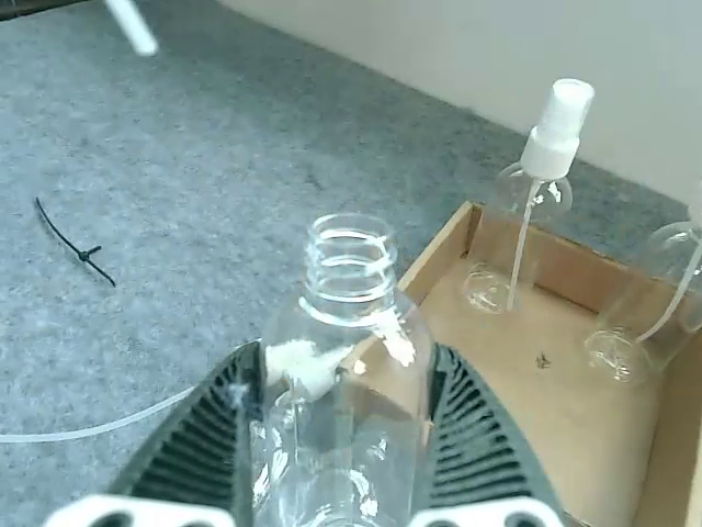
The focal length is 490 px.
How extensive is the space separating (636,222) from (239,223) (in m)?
0.30

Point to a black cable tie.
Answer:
(77, 253)

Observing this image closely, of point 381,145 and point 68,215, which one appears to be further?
point 381,145

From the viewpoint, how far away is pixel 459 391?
0.11 metres

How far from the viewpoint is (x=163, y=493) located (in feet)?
0.26

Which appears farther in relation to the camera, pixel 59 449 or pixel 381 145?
pixel 381 145

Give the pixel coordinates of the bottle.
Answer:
(349, 331)

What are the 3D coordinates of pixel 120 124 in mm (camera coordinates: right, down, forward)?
(-202, -116, 412)

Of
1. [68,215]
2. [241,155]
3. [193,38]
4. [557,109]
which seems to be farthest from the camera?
[193,38]

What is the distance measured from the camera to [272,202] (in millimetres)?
360

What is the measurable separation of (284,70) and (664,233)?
397mm

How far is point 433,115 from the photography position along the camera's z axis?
0.47 metres

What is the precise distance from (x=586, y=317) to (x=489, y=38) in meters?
0.27

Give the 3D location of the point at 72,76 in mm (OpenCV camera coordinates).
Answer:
(-269, -174, 459)

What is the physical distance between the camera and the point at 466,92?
1.566 feet

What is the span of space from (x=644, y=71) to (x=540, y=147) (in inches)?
8.73

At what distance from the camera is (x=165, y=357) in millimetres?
263

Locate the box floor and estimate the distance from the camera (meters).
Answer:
(538,384), 0.272 meters

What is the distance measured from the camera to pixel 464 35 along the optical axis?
1.480 ft

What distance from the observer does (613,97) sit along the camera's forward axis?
1.313ft
